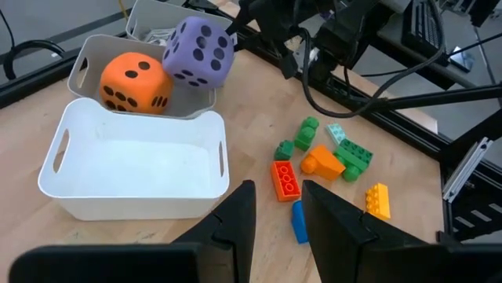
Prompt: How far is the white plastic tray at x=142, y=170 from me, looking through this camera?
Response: 37 cm

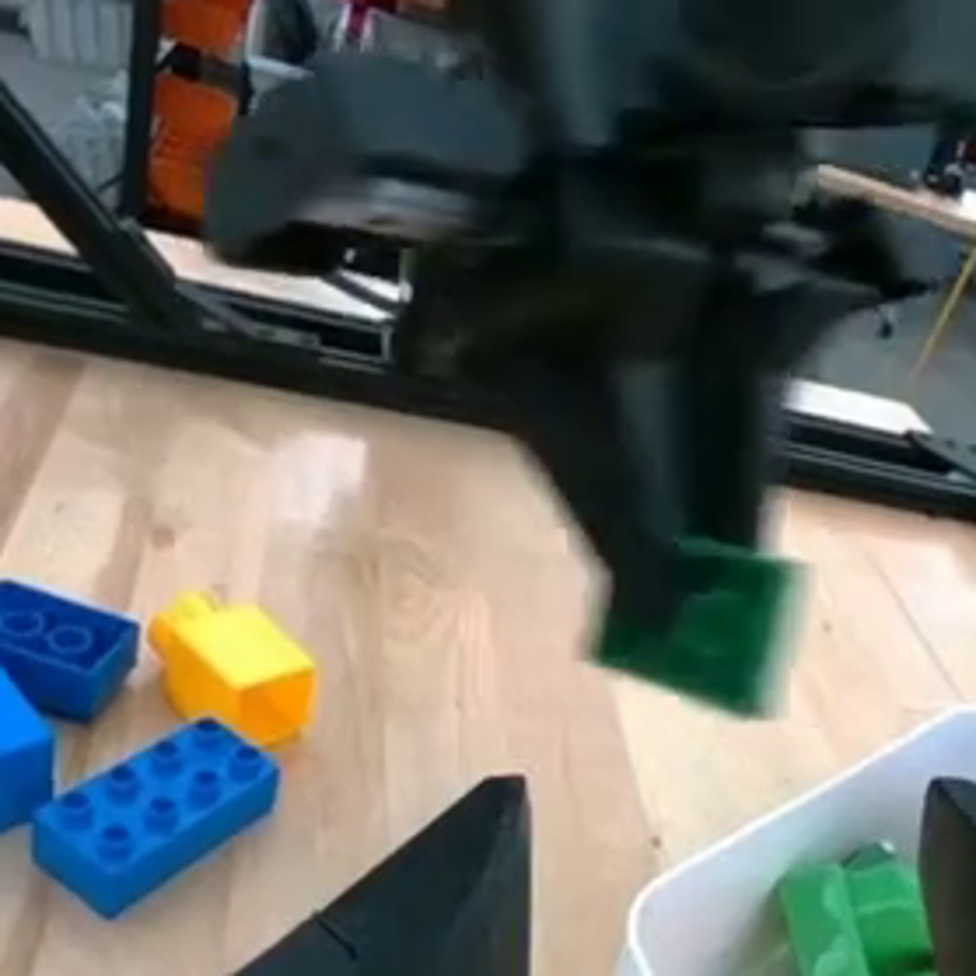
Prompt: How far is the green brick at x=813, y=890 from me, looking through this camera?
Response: 33 cm

